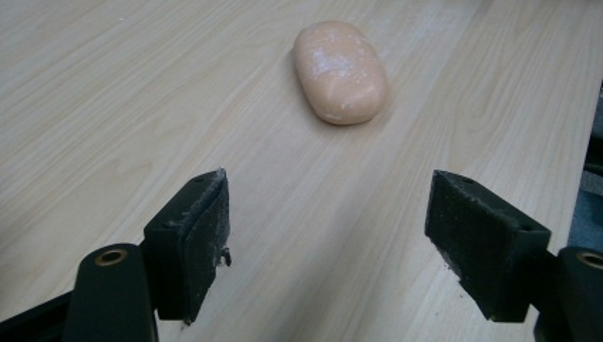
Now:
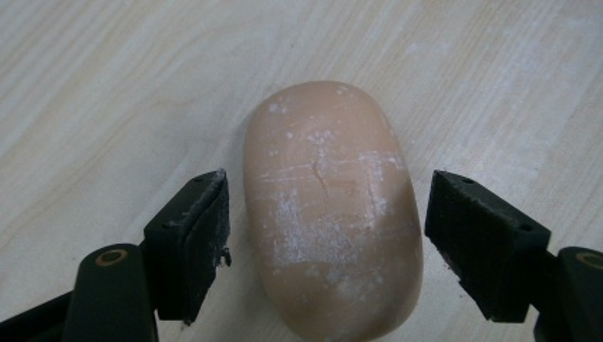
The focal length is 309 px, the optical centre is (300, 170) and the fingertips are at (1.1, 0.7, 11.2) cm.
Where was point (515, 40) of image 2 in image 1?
[422, 17]
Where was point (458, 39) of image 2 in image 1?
[394, 18]
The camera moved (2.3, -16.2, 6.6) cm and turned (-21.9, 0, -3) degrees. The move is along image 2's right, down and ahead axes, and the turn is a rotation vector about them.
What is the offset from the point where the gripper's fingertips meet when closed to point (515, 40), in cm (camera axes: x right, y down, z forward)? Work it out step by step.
Match in image 1: (422, 17)
Lens distortion: small
Corrected for the turn = (422, 17) rotated by (21.9, 0, 3) degrees = (478, -166)
Parallax in y = -166 - 40 = -206 px
Pixels from centre = -166 - 170 = -336 px
Depth = (focal length × move down - pixels from centre × move ahead) / parallax = (309 × (-16.2) - (-336) × 6.6) / (-206) = (-5005.8 - (-2217.6)) / (-206) = -2788.2 / (-206) = 13.5 cm
Right of the camera = (x - centre x) × depth / focal length = (515 - 300) × 13.5 / 309 = 9.4 cm
Down from the camera = (y - centre y) × depth / focal length = (40 - 170) × 13.5 / 309 = -5.7 cm
Offset = (right, down, depth) - fingertips = (9.4, -5.7, 13.5) - (1.1, 0.7, 11.2) = (8.3, -6.4, 2.3) cm
Between the fingers? no
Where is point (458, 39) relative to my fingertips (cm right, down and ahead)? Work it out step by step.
Match in image 1: (394, 18)
Lens distortion: small
Corrected for the turn = (394, 18) rotated by (21.9, 0, 3) degrees = (440, -166)
Parallax in y = -166 - 39 = -205 px
Pixels from centre = -166 - 170 = -336 px
Depth = (focal length × move down - pixels from centre × move ahead) / parallax = (309 × (-16.2) - (-336) × 6.6) / (-205) = (-5005.8 - (-2217.6)) / (-205) = -2788.2 / (-205) = 13.6 cm
Right of the camera = (x - centre x) × depth / focal length = (458 - 300) × 13.6 / 309 = 7.0 cm
Down from the camera = (y - centre y) × depth / focal length = (39 - 170) × 13.6 / 309 = -5.8 cm
Offset = (right, down, depth) - fingertips = (7.0, -5.8, 13.6) - (1.1, 0.7, 11.2) = (5.9, -6.5, 2.4) cm
Between the fingers? no
